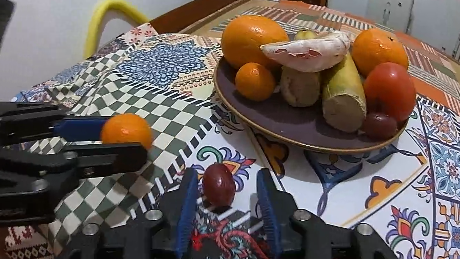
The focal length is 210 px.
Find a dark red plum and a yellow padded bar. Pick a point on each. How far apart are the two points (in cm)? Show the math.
Dark red plum: at (218, 183), depth ≈ 12.3 cm
Yellow padded bar: at (108, 3), depth ≈ 98.6 cm
Difference across the image ≈ 102.3 cm
Depth difference = 98.6 - 12.3 = 86.3 cm
Total distance = √(difference across the image² + depth difference²) = √(102.3² + 86.3²) = 133.8 cm
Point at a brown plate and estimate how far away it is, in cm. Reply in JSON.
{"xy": [300, 143], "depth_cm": 12.5}
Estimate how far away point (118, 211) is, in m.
0.127
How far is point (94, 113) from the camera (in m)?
0.197
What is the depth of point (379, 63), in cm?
14.8
